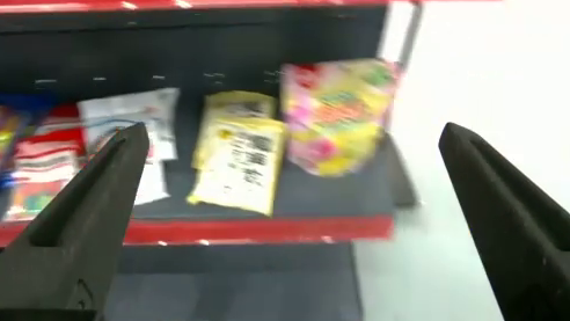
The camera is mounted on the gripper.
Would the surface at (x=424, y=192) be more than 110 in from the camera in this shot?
no
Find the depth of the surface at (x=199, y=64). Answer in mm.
Looks like 757 mm.
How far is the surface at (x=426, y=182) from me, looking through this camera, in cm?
I'd estimate 135.3 cm.
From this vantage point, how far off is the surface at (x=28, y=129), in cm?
71.7 cm.
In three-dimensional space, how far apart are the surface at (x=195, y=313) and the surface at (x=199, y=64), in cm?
Around 61.3 cm.
